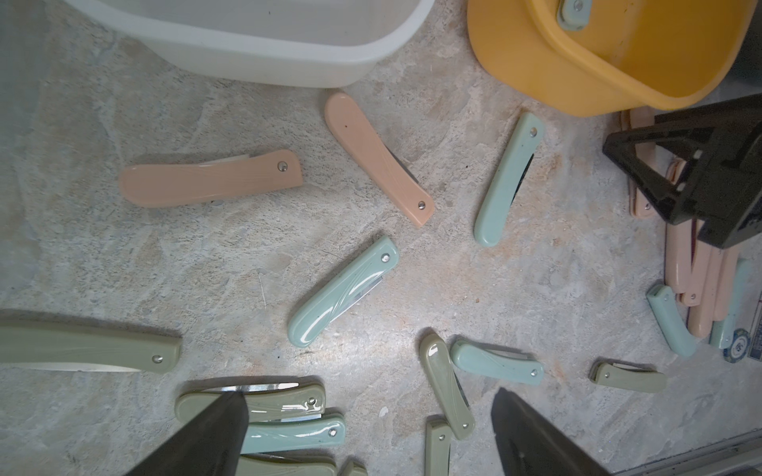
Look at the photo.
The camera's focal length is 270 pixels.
Prompt: Looking at this frame, should the TCP go left to align with the rounded yellow plastic storage box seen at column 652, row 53? Write 1 for yes and 0 for no.
Response: 0

Prompt: how far do the fingers have to go forward to get to the teal knife seen at column 347, row 288
In m, please. Leave out the unit.
Response: 0.093

Prompt: State whether the olive-green knife seen at column 70, row 349 appears left or right of the gripper.
Response: left

Prompt: How far across, left or right, is the teal knife seen at column 347, row 288 from the jaws (m)?
Response: left: 0.017

Prompt: Along the gripper's axis, how far is the olive-green knife seen at column 70, row 349 ahead of the jaws (m)? Leave out the unit.
Response: 0.050

Prompt: What forward advance puts the fingertips level with the rounded yellow plastic storage box (m)? Leave out the unit.
Response: 0.174

